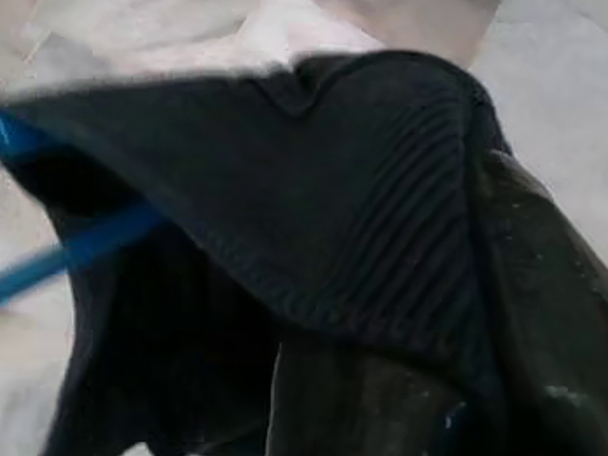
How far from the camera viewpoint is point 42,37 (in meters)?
0.96

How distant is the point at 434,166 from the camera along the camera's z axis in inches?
2.74

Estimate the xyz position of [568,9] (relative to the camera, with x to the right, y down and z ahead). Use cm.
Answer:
(36.6, -30.1, 94.9)

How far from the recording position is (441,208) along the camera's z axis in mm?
65

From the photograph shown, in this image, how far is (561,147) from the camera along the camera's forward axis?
87.5 centimetres

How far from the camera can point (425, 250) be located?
63 millimetres

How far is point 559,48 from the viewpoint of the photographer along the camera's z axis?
36.45 inches

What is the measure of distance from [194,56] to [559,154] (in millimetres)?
491

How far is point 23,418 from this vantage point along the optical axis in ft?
2.62

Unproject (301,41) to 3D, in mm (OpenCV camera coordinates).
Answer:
(-3, -253, 943)

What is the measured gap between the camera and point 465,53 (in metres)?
0.93

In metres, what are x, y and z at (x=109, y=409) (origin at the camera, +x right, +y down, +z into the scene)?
(-0.039, 0.037, 0.147)

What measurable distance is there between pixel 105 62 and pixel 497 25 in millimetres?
532

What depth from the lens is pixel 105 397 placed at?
0.14 m
